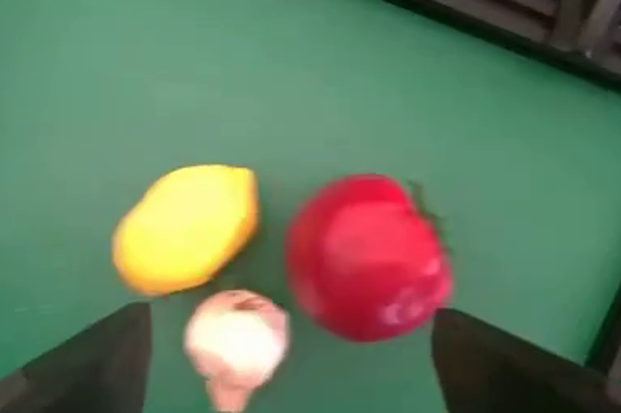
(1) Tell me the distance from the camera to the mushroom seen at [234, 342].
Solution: Approximately 218 mm.
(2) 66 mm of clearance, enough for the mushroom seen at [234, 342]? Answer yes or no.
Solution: Yes.
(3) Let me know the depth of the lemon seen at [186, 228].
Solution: Approximately 213 mm.
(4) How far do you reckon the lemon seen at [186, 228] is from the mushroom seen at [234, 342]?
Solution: Approximately 52 mm.
